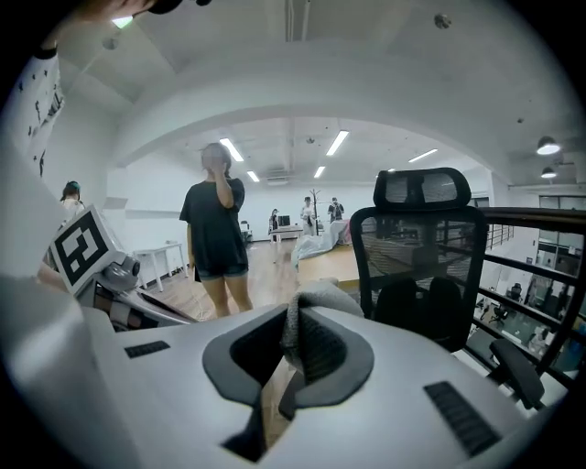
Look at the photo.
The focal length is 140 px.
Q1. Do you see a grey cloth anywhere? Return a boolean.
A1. True

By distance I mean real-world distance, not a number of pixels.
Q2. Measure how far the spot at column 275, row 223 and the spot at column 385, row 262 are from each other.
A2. 4.62 m.

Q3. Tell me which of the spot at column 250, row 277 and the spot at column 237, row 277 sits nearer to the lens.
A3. The spot at column 237, row 277.

